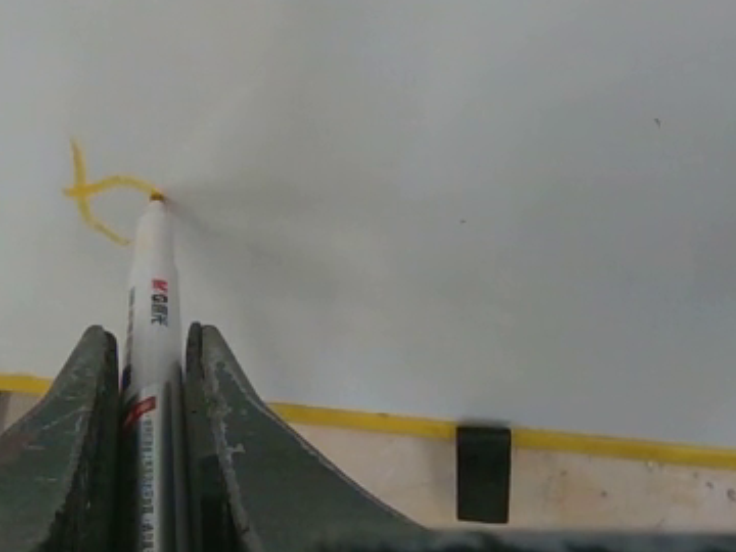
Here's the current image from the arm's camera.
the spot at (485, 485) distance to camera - 24 cm
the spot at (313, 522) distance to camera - 8 cm
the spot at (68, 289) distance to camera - 22 cm
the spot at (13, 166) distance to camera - 20 cm
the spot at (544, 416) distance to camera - 23 cm
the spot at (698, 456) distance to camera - 23 cm
